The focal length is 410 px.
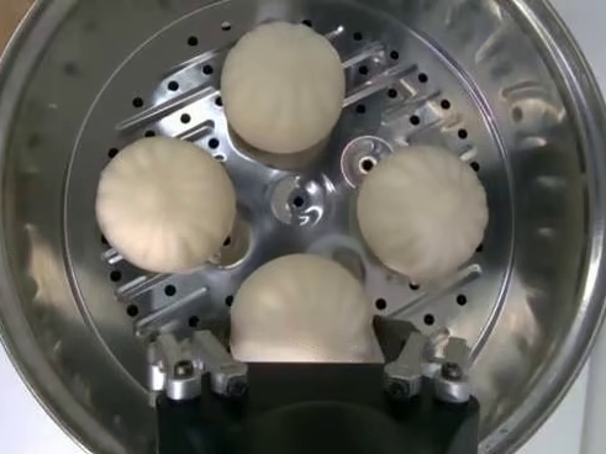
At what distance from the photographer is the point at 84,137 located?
239 mm

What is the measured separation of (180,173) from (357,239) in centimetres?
11.4

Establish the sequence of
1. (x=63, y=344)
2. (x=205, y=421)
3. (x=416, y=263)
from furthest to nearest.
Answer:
(x=416, y=263) > (x=63, y=344) > (x=205, y=421)

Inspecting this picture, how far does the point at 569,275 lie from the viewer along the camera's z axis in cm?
19.4

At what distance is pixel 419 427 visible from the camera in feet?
0.434

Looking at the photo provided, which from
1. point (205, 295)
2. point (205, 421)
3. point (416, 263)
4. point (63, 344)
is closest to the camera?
point (205, 421)

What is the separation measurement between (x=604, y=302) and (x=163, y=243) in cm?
20.8

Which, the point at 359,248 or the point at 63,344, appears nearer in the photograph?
the point at 63,344

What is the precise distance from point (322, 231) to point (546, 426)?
32.3cm

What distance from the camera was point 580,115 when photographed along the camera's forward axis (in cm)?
20.1

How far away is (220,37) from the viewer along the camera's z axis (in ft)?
0.866

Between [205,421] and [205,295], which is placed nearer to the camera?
[205,421]

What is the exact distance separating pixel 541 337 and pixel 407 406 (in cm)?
9.3

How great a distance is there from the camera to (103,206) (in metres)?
0.200

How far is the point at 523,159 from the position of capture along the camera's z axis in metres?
0.231

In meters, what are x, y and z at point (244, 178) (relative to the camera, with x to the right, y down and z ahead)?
(-0.037, -0.031, 0.255)

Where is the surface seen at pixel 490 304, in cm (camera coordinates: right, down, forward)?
(11.1, 4.6, 24.4)

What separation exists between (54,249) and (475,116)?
264 mm

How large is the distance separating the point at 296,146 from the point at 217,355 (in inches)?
5.14

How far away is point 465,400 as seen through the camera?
150mm

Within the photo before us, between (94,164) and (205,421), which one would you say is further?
(94,164)

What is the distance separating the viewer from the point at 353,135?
0.861ft

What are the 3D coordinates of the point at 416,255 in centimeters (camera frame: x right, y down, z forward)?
(6.1, 1.6, 22.2)
